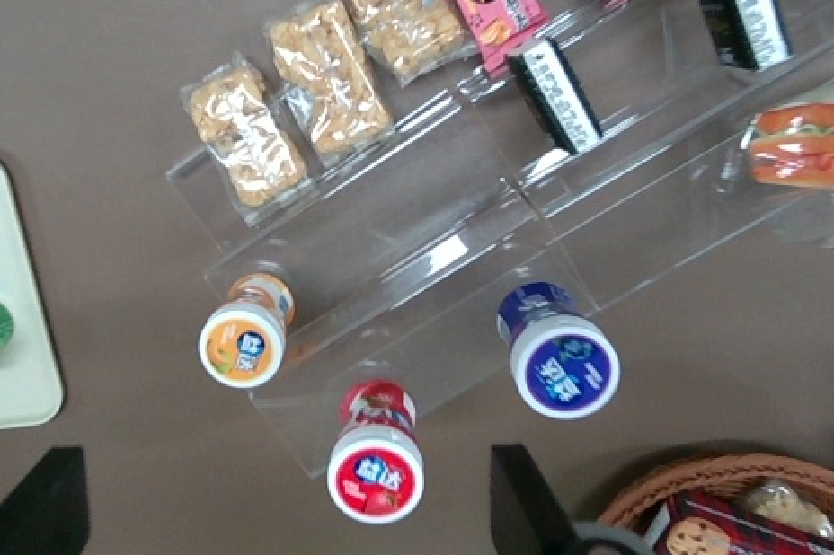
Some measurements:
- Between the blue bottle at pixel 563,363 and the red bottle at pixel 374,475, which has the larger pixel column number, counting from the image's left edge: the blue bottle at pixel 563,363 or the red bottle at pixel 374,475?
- the blue bottle
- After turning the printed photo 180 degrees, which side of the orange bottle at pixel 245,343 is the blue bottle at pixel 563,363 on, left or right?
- left
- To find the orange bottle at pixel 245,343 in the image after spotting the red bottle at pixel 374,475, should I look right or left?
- left
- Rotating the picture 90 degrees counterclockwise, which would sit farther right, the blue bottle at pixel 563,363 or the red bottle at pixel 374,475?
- the red bottle
